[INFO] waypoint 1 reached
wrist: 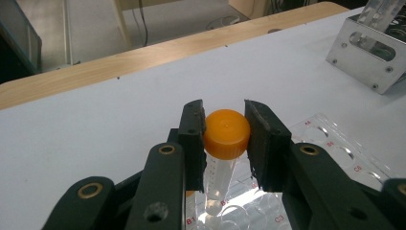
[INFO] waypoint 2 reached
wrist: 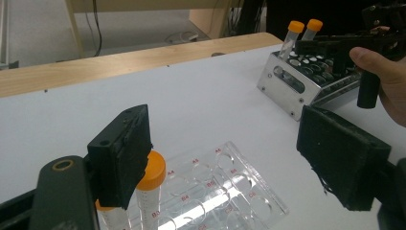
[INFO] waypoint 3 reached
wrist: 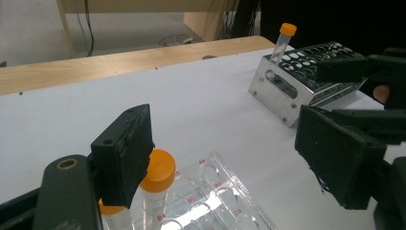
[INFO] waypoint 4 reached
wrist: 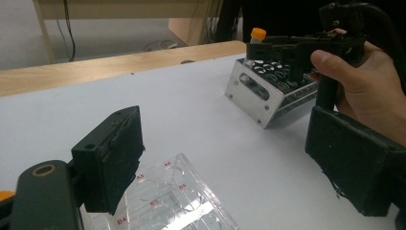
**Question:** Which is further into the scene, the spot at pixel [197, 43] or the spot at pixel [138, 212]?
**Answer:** the spot at pixel [197, 43]

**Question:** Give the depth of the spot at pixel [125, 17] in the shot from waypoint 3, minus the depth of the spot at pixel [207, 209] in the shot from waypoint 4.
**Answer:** 1.994 m

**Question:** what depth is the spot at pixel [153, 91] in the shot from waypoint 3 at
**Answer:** 0.334 m

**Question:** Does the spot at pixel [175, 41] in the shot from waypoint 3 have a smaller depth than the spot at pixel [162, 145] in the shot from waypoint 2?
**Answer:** no

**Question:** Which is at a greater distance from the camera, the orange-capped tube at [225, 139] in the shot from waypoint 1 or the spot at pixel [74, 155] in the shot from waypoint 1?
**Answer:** the spot at pixel [74, 155] in the shot from waypoint 1

